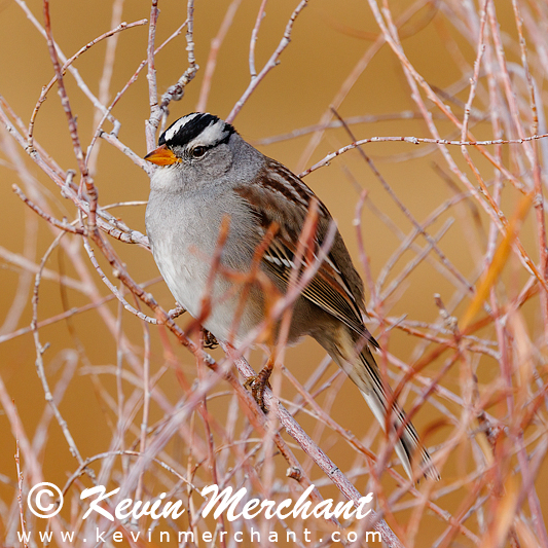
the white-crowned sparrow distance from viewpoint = 401mm
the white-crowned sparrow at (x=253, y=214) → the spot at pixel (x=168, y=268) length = 37mm
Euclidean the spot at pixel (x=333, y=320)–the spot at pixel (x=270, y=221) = 43mm
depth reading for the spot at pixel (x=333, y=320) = 415mm
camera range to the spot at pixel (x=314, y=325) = 414mm
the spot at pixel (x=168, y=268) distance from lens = 386mm
